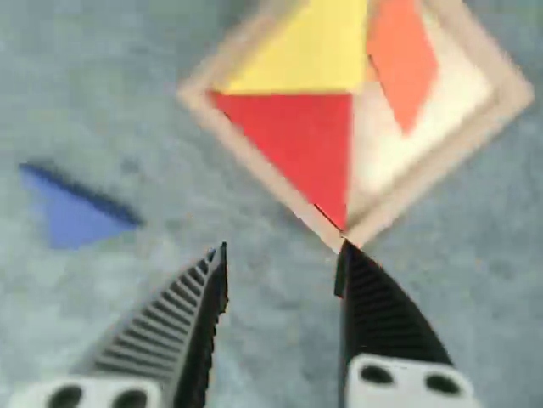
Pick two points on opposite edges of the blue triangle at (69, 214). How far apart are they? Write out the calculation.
True size ≈ 3.6 cm
Endpoints: (53, 247), (84, 186)
Apparent size = √((84 − 53)² + (247 − 186)²) = 68 px
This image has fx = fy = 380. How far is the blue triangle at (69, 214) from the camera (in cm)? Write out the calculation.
Depth = focal length × true size ÷ apparent size = 380 × 3.6 ÷ 68 = 20.1 cm
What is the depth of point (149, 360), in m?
0.08
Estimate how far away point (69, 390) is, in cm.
7.0
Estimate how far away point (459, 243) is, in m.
0.21
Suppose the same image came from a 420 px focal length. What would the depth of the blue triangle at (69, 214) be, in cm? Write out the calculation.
Depth = focal length × true size ÷ apparent size = 420 × 3.6 ÷ 68 = 22.2 cm
